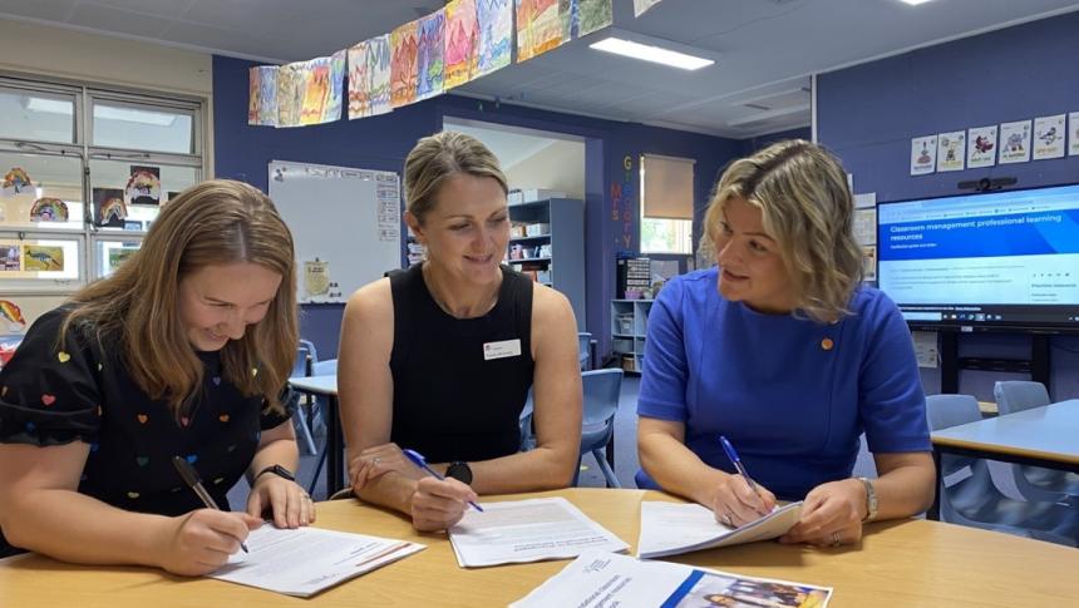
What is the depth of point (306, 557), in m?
0.970
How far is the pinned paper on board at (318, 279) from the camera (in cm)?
631.6
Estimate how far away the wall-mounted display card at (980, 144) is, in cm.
541.0
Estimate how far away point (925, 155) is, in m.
5.734
